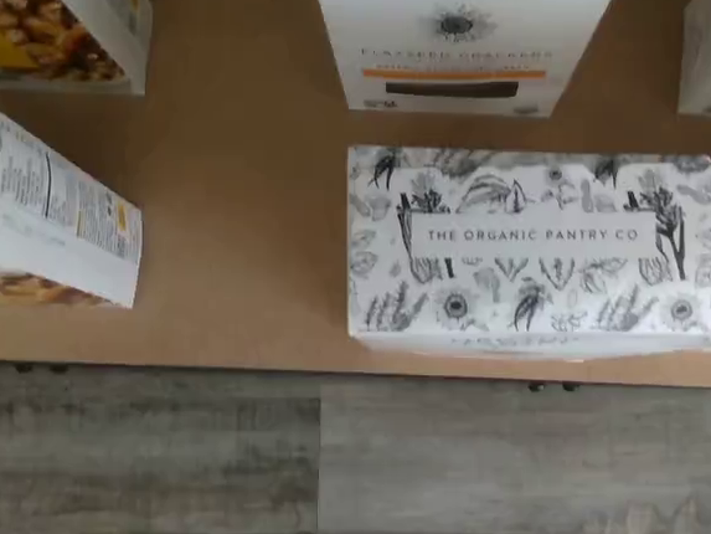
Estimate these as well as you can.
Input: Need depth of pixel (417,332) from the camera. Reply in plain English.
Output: The estimated depth of pixel (417,332) from the camera is 9.6 inches.
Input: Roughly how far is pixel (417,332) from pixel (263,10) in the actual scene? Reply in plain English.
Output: From pixel (417,332) to pixel (263,10) it is 11.7 inches.
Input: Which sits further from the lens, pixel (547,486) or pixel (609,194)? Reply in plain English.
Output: Of pixel (609,194) and pixel (547,486), the one farther from the camera is pixel (547,486).
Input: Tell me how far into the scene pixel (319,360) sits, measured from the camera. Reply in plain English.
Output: From the lens, pixel (319,360) is about 16.8 inches away.
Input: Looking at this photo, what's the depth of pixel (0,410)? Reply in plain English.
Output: The distance between the lens and pixel (0,410) is 20.0 inches.
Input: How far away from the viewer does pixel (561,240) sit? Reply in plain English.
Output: The z-distance from the camera to pixel (561,240) is 9.4 inches.
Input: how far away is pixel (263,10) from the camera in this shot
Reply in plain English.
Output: Relative to the camera, pixel (263,10) sits at a depth of 18.4 inches.
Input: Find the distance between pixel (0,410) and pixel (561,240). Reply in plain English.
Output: The actual distance between pixel (0,410) and pixel (561,240) is close to 16.4 inches.
